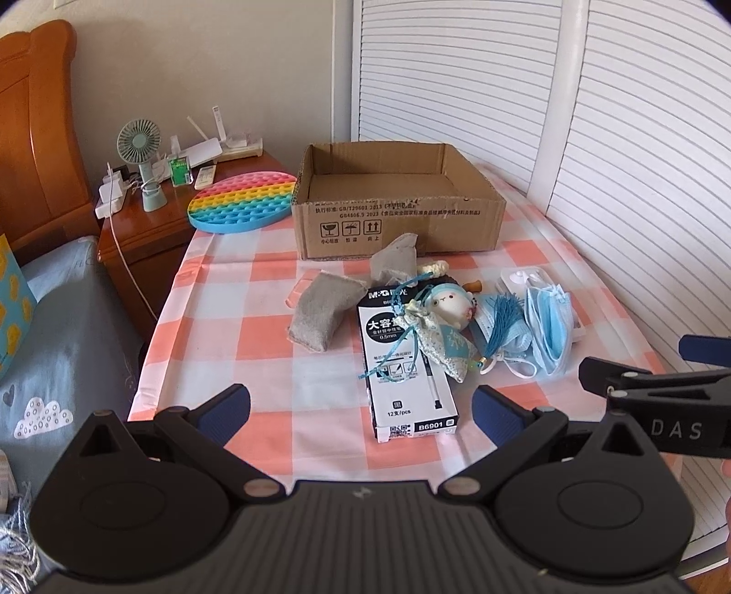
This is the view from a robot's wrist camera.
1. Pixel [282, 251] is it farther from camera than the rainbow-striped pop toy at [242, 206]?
no
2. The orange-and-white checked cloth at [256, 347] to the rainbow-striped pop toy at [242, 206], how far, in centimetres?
27.7 centimetres
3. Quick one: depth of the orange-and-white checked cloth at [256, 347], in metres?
0.315 metres
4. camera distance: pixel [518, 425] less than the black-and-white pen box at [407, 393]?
yes
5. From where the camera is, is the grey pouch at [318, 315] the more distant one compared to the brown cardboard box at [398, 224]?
no
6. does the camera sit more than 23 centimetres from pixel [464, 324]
yes
